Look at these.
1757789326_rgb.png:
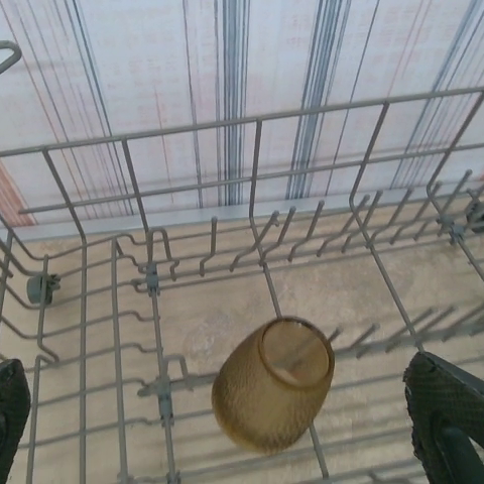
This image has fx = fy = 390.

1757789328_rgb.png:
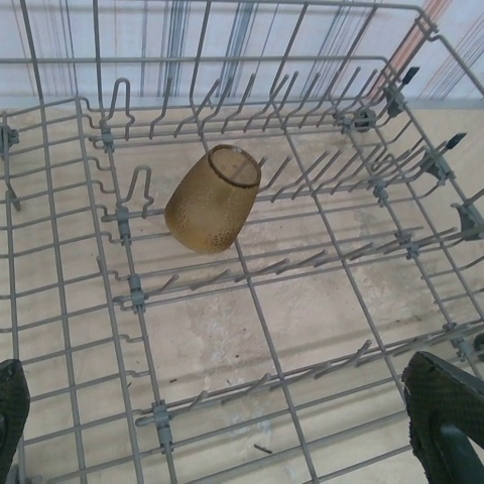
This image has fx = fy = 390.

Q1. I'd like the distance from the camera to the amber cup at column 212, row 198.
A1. Around 0.32 m.

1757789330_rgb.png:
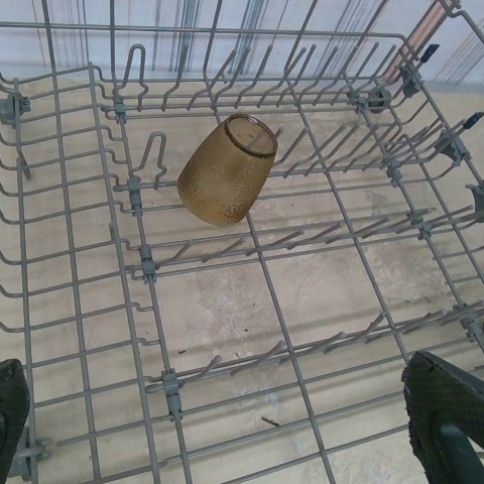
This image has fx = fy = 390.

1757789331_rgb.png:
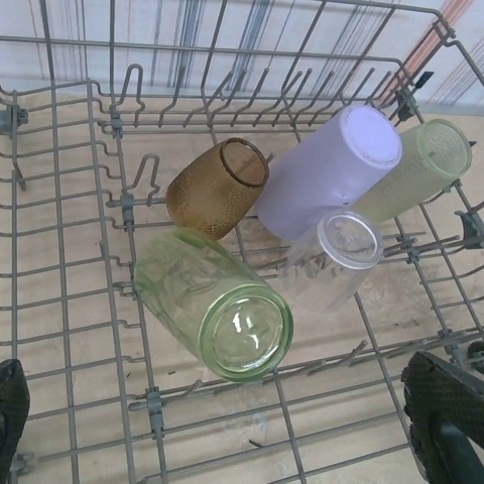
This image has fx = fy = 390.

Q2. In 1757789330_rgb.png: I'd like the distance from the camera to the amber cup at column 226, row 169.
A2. Maybe 0.32 m.

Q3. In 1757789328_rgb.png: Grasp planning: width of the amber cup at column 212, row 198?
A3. 0.07 m wide.

